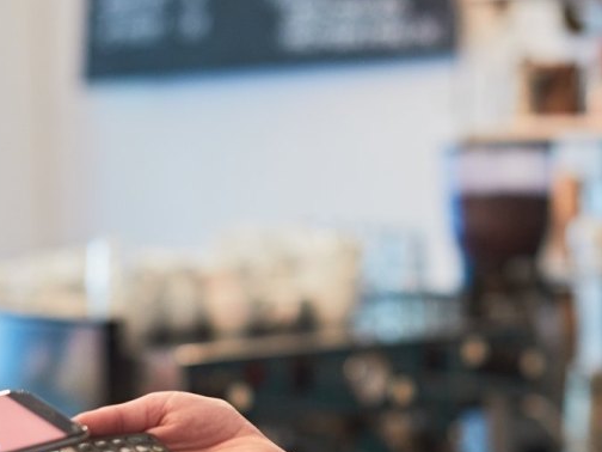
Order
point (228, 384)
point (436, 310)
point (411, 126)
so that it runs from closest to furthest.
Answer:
point (228, 384), point (436, 310), point (411, 126)

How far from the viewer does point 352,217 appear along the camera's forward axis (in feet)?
12.7

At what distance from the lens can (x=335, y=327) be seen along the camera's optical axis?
9.35 ft

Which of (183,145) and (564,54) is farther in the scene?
(183,145)

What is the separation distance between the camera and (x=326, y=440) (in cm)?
267

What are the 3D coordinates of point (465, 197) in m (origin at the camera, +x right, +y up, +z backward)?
(0.34, 0.06, -3.26)

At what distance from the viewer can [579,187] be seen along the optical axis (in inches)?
130

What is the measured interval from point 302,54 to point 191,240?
2.27 feet

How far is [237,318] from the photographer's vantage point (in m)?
2.71

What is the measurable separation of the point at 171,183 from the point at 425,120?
0.96 m

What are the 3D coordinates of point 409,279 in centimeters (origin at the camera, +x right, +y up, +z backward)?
(22, -11, -316)

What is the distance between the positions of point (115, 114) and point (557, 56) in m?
1.48

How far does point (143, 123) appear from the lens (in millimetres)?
4461

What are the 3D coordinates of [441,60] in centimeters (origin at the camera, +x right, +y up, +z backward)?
(32, 38, -365)

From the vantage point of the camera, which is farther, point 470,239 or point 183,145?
point 183,145

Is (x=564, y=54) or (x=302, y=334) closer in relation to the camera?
(x=302, y=334)

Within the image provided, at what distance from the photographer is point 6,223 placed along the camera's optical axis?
4215mm

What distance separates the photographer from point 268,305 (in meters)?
2.76

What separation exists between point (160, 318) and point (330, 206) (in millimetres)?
1312

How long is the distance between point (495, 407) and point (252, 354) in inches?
24.5

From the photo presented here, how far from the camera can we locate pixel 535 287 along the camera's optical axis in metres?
3.16

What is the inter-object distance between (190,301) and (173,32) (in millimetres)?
1755

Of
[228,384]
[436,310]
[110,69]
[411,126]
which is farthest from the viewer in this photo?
[110,69]
